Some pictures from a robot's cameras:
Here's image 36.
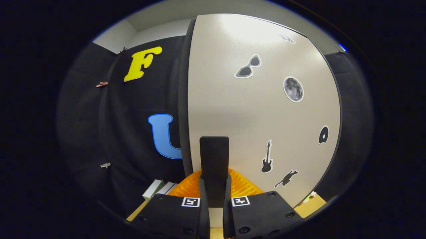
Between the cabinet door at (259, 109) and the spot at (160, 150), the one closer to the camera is the cabinet door at (259, 109).
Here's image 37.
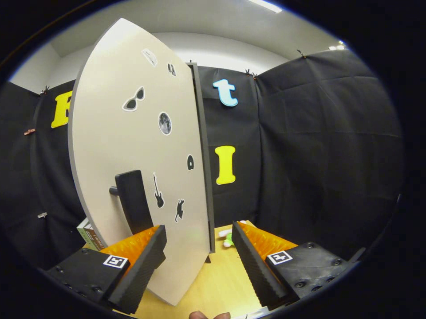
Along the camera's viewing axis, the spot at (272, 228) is 1.12 m out.
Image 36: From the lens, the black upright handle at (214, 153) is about 0.11 m away.
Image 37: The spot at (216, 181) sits 1.12 m from the camera.
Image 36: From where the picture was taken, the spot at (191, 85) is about 0.14 m away.
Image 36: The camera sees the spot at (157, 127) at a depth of 0.56 m.
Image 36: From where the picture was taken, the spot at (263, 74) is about 0.14 m away.
